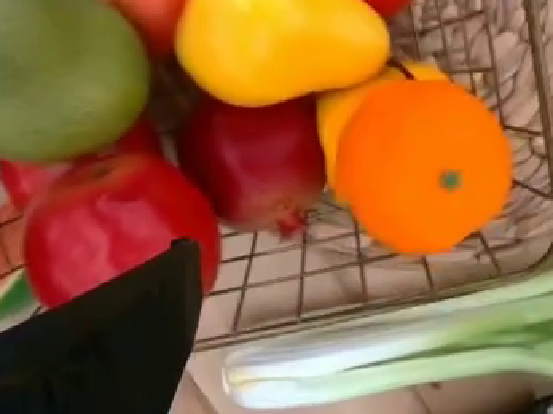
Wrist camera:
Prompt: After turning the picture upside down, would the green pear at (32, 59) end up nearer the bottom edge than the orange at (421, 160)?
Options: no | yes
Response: yes

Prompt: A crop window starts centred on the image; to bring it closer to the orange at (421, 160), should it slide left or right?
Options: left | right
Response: right

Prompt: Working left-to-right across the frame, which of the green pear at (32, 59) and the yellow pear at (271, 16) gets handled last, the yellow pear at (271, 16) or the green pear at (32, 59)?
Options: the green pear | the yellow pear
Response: the yellow pear

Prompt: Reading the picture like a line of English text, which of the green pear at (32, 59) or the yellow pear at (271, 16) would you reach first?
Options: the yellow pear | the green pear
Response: the green pear

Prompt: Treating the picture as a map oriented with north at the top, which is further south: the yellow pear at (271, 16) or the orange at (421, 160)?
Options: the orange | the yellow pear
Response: the orange

